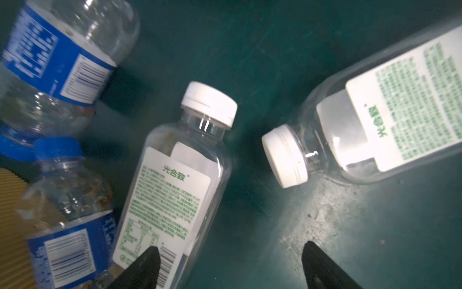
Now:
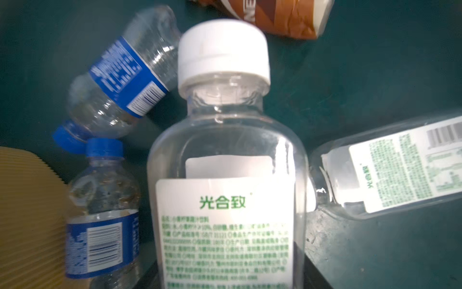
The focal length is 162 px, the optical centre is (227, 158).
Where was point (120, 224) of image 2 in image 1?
[84, 231]
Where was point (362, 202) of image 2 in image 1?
[372, 159]
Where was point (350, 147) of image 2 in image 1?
[347, 84]
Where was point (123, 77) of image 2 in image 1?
[39, 56]
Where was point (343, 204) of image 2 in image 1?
[346, 166]
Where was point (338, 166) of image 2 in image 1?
[334, 115]
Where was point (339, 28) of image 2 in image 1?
out of view
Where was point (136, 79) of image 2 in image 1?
[57, 55]
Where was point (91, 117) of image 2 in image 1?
[21, 115]
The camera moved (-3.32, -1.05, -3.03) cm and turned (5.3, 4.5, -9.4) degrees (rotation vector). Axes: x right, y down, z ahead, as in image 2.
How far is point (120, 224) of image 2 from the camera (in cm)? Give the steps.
Match in image 1: (84, 231)
Lens distortion: small, but non-square pixels can throw off triangulation
Depth by eye ≈ 14.2 cm
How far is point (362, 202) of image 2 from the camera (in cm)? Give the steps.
Match in image 1: (372, 159)
Lens distortion: small
Corrected for the turn = (372, 159) rotated by (-5.3, -4.5, 9.4) degrees = (349, 195)
Shift in x = 349 - 362 = -13 px
Pixels from centre = 349 - 227 = 122 px
Depth = (focal length · move right - pixels from centre · move ahead) / shift = (162 · (-3.32) - 122 · (-3.03)) / (-13) = (-537.84 - (-369.66)) / (-13) = -168.18 / (-13) = 12.9 cm
